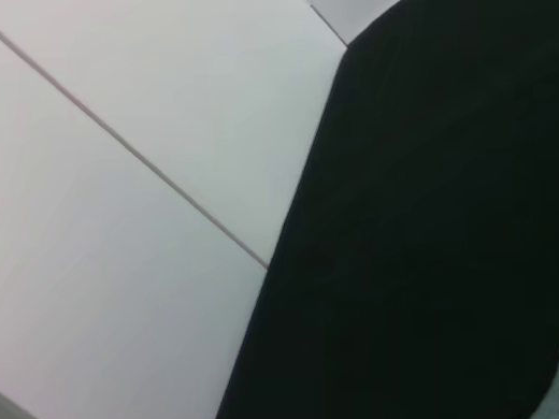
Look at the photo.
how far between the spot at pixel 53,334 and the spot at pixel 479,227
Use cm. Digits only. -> 25.7
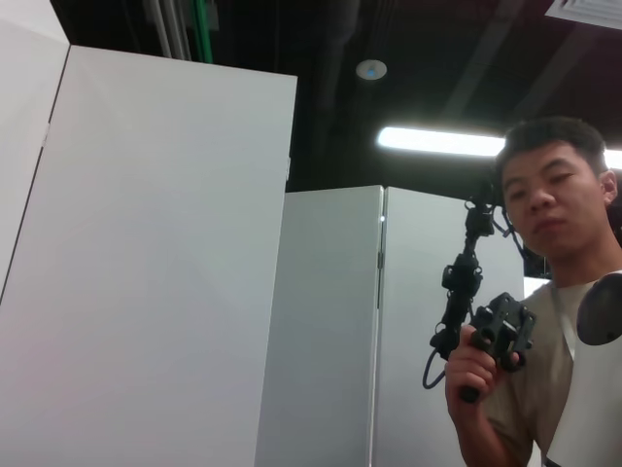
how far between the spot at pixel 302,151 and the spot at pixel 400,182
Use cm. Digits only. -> 98.1
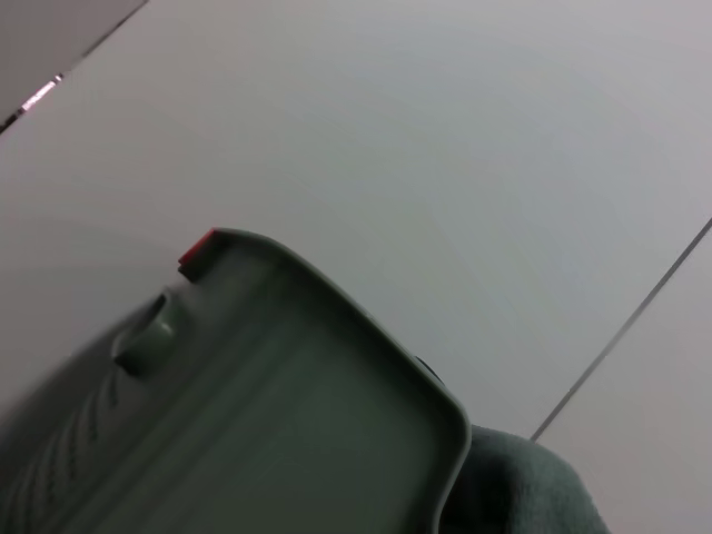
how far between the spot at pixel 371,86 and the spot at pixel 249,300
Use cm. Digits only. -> 27.4
